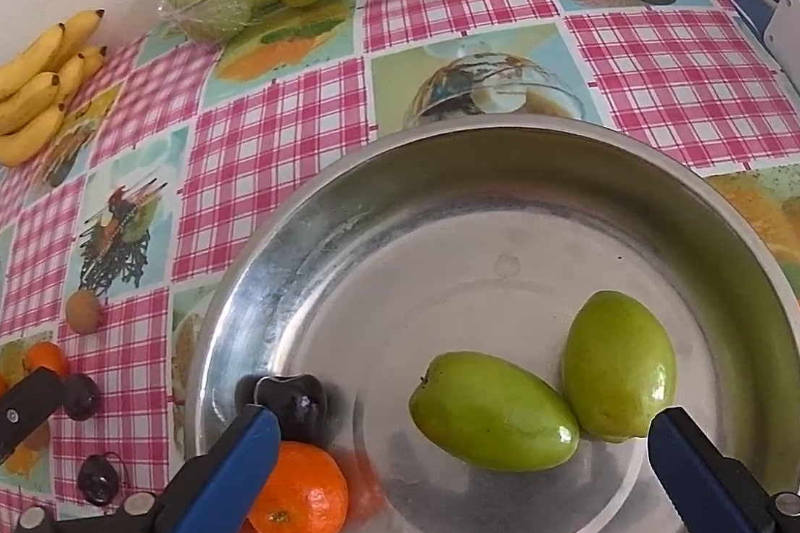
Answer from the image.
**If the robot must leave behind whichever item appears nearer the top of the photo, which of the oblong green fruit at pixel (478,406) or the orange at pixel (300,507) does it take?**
the orange

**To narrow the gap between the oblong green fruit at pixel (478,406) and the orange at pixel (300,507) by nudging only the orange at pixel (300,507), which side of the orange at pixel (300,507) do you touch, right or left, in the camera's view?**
left

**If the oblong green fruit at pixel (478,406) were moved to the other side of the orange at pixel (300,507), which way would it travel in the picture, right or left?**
left

